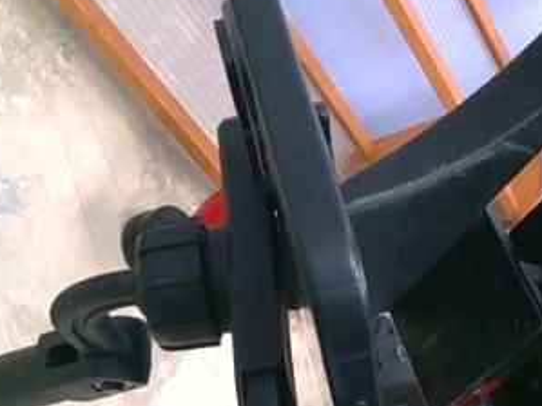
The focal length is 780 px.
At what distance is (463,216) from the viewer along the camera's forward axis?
0.21 m

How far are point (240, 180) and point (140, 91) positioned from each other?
313mm

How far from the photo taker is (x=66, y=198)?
1.344 ft

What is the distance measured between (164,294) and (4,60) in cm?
27.0

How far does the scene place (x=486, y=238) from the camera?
0.691 feet

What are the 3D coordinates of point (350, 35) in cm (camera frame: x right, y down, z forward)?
(6.9, -13.8, 66.5)

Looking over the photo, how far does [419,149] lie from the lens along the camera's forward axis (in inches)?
8.08

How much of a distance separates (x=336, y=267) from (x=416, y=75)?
574 mm

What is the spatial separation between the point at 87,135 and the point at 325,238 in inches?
13.47

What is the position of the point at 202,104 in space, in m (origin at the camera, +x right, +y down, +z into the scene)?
(-0.041, -0.061, 0.516)

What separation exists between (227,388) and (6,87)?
200 millimetres

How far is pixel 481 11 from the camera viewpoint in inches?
21.68

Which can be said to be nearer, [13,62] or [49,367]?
[49,367]

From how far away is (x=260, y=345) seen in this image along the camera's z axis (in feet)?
0.45

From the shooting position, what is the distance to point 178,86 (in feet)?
1.65

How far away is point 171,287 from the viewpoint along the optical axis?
0.565 ft

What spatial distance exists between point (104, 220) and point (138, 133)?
6.6 centimetres

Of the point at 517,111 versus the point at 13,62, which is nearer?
the point at 517,111

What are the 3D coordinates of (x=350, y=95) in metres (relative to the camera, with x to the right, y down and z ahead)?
(0.070, -0.090, 0.677)

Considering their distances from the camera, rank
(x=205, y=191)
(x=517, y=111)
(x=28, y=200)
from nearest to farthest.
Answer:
1. (x=517, y=111)
2. (x=28, y=200)
3. (x=205, y=191)

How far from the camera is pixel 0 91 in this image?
0.40m

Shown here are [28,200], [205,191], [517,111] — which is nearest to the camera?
[517,111]

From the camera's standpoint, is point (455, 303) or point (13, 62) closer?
point (455, 303)
